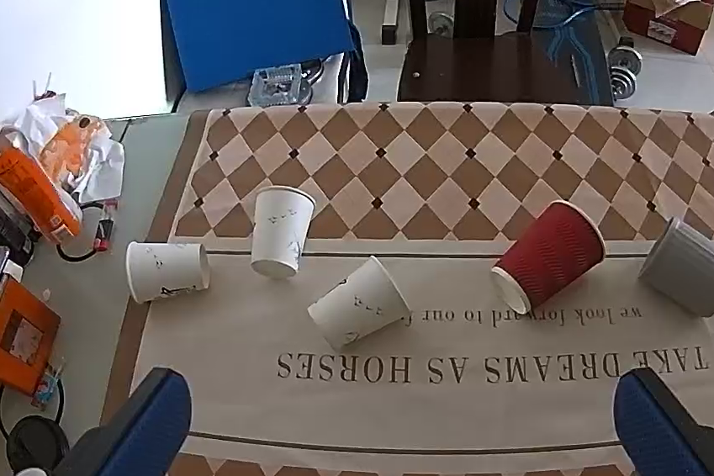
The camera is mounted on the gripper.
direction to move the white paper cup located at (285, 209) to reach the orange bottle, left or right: left
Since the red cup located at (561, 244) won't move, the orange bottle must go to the right in the image to meet it.
